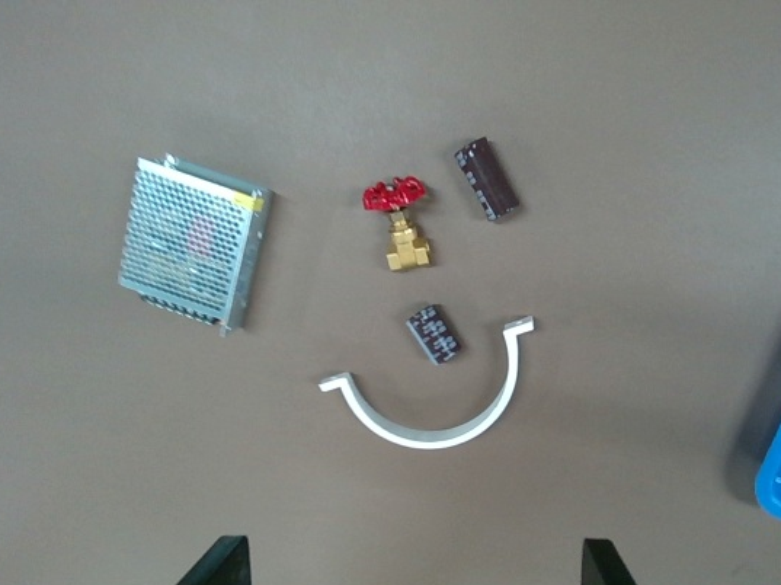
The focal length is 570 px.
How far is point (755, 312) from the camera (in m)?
0.484
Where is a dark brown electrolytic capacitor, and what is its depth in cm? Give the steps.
Location: (477, 159)
Endpoints: (469, 144), (505, 214)
Size in the image = sqrt((505 - 469)^2 + (214 - 144)^2) = 79 px
Real size ≈ 6.1 cm
Depth = focal length * real size / size in the image = 570 * 6.1 / 79 = 44.0 cm
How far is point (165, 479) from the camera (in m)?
0.578
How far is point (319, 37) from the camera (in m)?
0.455
